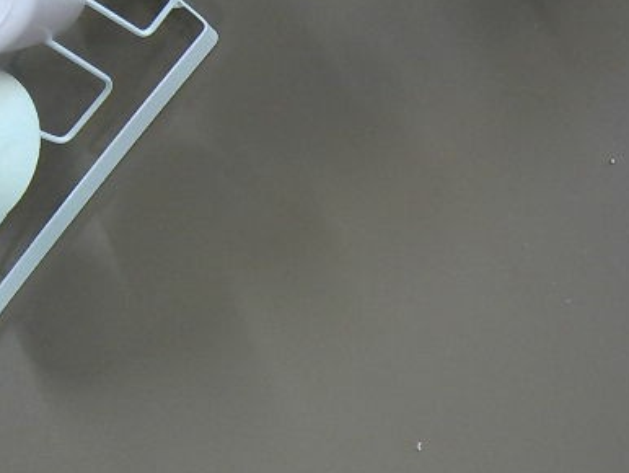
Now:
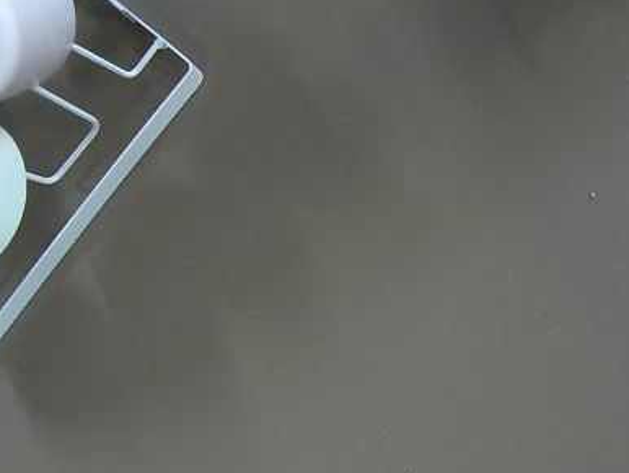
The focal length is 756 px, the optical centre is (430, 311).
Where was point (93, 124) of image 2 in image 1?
[106, 83]
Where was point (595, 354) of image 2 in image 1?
[612, 322]
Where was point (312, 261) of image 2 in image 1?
[325, 225]
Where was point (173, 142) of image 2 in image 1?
[187, 103]
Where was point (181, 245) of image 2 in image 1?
[194, 207]
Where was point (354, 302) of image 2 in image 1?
[368, 266]
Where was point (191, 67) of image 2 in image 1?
[206, 27]
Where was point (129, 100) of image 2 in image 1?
[143, 60]
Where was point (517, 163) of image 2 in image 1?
[535, 128]
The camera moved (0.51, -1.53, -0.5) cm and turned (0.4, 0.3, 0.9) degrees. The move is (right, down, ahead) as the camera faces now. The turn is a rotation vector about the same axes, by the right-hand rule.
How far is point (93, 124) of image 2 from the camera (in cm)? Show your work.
Match in image 1: (106, 83)
Lens distortion: small
With the camera's turn undone = (106, 83) rotated by (-0.4, -0.3, -0.9) degrees = (98, 93)
Parallax in y = 93 - 124 = -31 px
Pixels from centre = 93 - 311 = -218 px
Depth = (focal length × move down - pixels from centre × move ahead) / parallax = (756 × (-1.53) - (-218) × (-0.5)) / (-31) = (-1156.68 - 109) / (-31) = -1265.68 / (-31) = 40.8 cm
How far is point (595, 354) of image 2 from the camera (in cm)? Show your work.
Match in image 1: (612, 322)
Lens distortion: small
With the camera's turn undone = (612, 322) rotated by (-0.4, -0.3, -0.9) degrees = (608, 324)
Parallax in y = 324 - 354 = -30 px
Pixels from centre = 324 - 311 = 13 px
Depth = (focal length × move down - pixels from centre × move ahead) / parallax = (756 × (-1.53) - 13 × (-0.5)) / (-30) = (-1156.68 - (-6.5)) / (-30) = -1150.18 / (-30) = 38.3 cm
